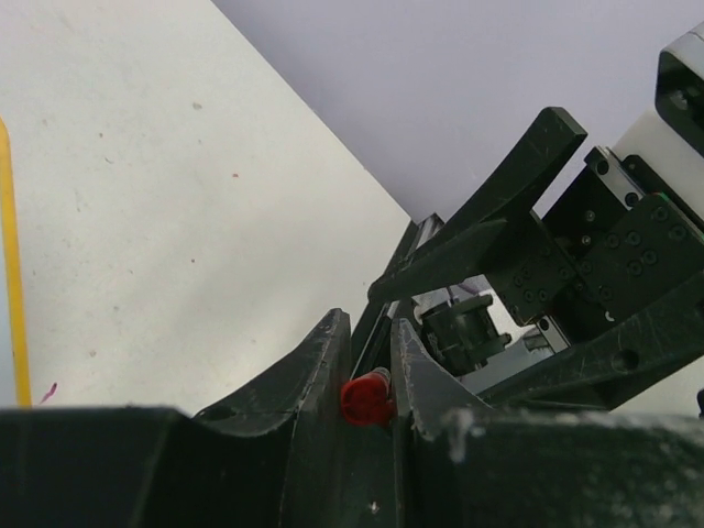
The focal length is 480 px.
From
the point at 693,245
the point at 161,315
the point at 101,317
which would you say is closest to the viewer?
the point at 693,245

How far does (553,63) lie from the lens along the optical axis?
0.620m

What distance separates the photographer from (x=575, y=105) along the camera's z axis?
64.0 cm

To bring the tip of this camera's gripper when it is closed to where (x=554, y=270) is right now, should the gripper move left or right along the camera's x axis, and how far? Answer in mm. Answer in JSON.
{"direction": "right", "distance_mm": 92}

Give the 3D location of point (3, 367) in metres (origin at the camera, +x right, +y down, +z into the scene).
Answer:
(-0.182, 0.055, 0.261)

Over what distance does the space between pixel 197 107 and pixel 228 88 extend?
6.8 cm

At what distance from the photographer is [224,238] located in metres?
0.523

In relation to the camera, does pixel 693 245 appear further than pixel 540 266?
No

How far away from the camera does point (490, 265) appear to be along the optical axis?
0.255m

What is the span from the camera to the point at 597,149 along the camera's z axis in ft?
0.678

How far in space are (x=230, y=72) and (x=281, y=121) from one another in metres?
0.089

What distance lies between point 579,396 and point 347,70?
0.637 meters

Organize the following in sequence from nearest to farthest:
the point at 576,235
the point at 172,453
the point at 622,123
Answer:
the point at 172,453, the point at 576,235, the point at 622,123

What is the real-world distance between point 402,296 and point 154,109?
426 millimetres

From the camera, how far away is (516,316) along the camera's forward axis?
24.7cm

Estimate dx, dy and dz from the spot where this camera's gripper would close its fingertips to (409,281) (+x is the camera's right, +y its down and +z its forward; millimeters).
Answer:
(22, -10, 82)

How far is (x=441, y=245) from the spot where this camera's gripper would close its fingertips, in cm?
8.6

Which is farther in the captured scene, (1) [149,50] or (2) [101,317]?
(1) [149,50]

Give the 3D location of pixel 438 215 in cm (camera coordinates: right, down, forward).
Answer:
(15.0, -8.4, 81.6)

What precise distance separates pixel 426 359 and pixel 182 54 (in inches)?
24.31

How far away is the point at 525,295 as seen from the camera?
0.240 meters

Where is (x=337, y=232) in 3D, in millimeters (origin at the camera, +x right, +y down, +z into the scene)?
(-19, -42, 645)

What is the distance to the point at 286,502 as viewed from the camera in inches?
2.26

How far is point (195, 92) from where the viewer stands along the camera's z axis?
1.937 feet

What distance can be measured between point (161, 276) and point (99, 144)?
0.144m

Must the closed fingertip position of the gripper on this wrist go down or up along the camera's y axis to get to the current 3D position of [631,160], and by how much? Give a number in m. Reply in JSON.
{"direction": "up", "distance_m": 0.064}

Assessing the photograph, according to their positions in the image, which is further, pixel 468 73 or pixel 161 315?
pixel 468 73
